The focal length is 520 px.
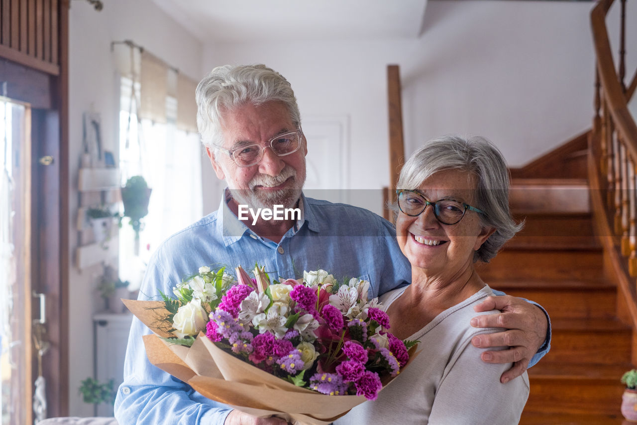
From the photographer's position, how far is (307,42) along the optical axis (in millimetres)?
4562

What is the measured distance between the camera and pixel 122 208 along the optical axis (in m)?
3.01

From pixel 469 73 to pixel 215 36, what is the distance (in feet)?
7.43

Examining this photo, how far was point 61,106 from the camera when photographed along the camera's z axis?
2.42 m

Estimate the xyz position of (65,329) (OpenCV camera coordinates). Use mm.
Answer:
(-1209, 559, 2467)

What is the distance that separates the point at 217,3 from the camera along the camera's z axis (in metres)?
3.58

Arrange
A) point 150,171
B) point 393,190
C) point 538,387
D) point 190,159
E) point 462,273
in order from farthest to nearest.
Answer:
point 190,159 → point 150,171 → point 538,387 → point 393,190 → point 462,273

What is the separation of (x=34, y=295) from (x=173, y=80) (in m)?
1.88

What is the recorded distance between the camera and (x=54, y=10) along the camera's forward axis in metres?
2.41

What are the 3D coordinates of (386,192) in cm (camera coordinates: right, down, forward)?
(43, -13, 323)

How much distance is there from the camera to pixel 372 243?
1.21m

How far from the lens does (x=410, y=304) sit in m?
1.10

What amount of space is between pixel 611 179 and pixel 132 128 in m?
2.87

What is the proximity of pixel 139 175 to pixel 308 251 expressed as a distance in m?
1.88

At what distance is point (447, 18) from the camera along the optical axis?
462cm

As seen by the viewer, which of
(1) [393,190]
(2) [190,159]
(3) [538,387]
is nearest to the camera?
(1) [393,190]

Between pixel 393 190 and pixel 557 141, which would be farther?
pixel 557 141

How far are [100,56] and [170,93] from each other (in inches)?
34.7

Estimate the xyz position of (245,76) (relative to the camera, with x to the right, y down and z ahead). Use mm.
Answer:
(-147, -274, 1043)

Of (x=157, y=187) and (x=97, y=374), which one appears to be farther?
(x=157, y=187)

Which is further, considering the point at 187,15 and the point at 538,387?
the point at 187,15

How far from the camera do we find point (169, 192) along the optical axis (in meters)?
3.76

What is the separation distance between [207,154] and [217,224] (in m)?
0.16
